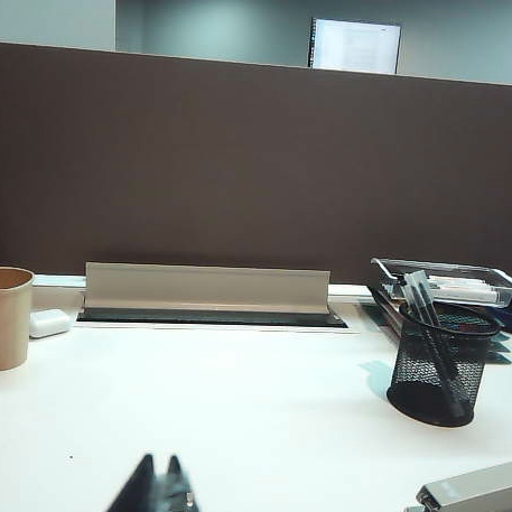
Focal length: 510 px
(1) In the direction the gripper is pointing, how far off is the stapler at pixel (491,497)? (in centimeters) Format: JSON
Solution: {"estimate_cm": 16.4}
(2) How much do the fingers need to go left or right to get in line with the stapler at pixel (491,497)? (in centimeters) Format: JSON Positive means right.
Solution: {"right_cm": 19.8}
